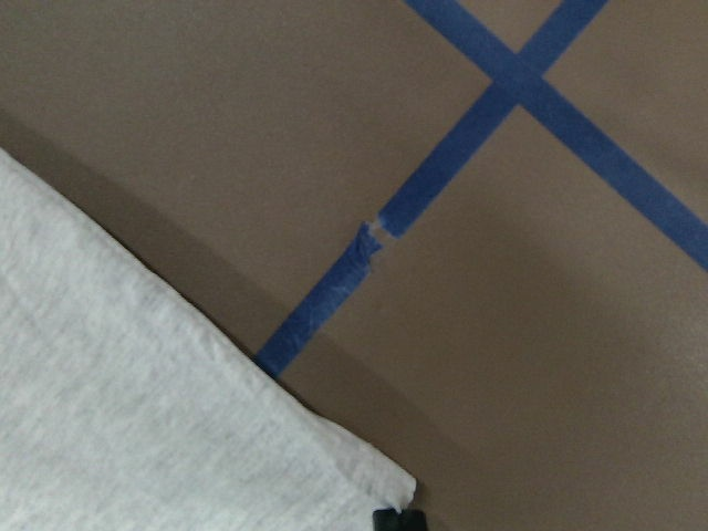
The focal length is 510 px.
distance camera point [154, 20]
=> about 0.159 m
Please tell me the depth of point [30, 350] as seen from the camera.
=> about 0.165 m
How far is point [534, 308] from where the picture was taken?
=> about 0.158 m
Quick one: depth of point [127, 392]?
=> about 0.164 m
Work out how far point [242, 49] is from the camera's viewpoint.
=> about 0.158 m
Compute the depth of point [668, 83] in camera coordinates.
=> about 0.151 m
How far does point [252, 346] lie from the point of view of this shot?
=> about 0.164 m
